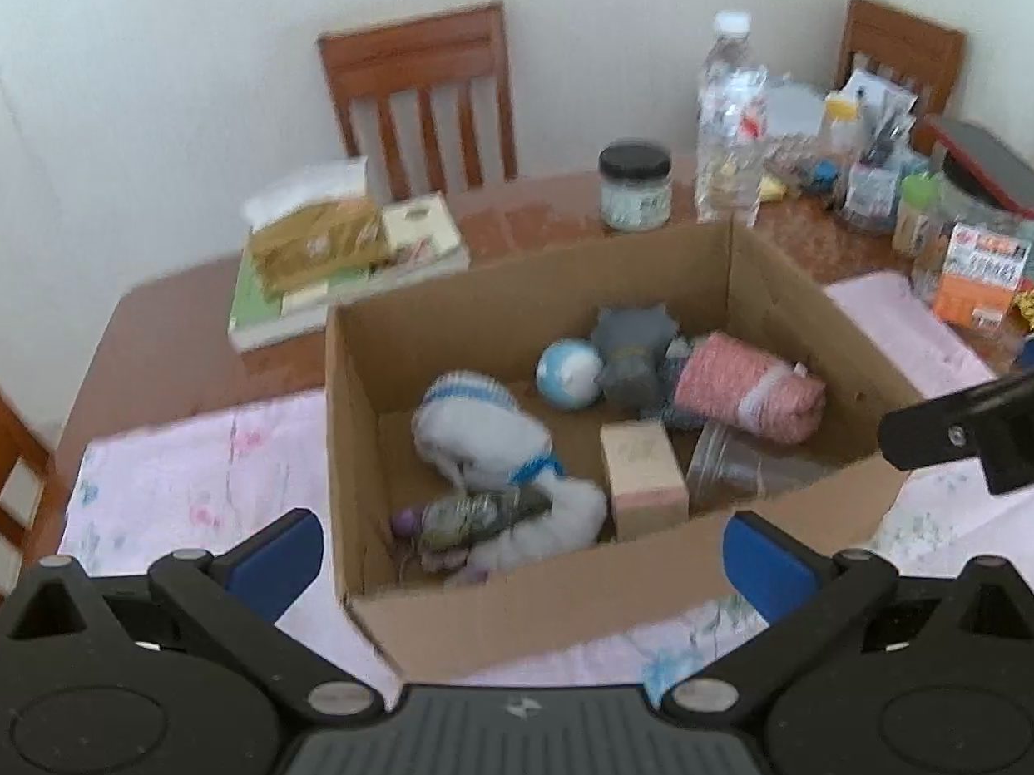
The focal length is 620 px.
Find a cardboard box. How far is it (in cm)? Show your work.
Pixel: (647, 483)
Edges: (607, 484), (683, 473)
Size in the image = √((683 - 607)² + (484 - 473)²) = 77 px
Physical size ≈ 4.4 cm
Depth = focal length · physical size / size in the image = 620 · 4.4 / 77 = 35.4 cm
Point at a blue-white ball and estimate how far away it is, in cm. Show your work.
Pixel: (569, 370)
Edges: (565, 409), (573, 339)
Size in the image = √((573 - 565)² + (409 - 339)²) = 70 px
Physical size ≈ 4.7 cm
Depth = focal length · physical size / size in the image = 620 · 4.7 / 70 = 41.6 cm
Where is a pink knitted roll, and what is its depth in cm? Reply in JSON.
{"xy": [730, 382], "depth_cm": 33.7}
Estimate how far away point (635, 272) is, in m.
0.420
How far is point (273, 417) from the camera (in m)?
0.453
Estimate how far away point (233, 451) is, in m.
0.428
